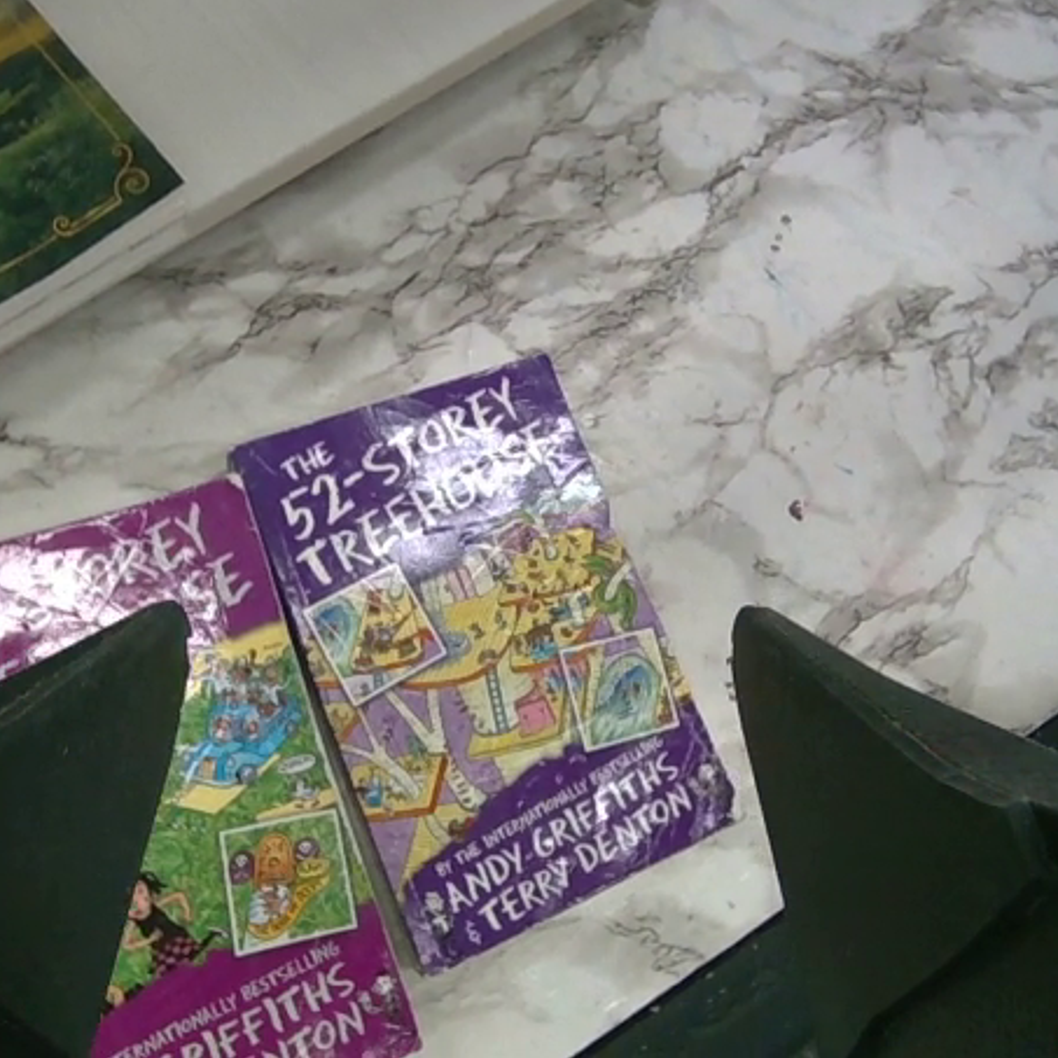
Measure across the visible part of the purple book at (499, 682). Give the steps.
True size: about 19.3 cm
Opposite edges: (388, 403), (585, 895)
Size in the image = sqrt((585 - 388)^2 + (895 - 403)^2) = 530 px
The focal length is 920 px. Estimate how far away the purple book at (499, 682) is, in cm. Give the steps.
Distance from the camera = focal length * true size / size in the image = 920 * 19.3 / 530 = 33.5 cm
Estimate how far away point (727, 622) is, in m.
0.39
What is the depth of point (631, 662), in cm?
34.9
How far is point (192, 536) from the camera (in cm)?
30.9
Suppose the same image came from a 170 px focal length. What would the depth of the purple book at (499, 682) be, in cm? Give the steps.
Distance from the camera = focal length * true size / size in the image = 170 * 19.3 / 530 = 6.2 cm
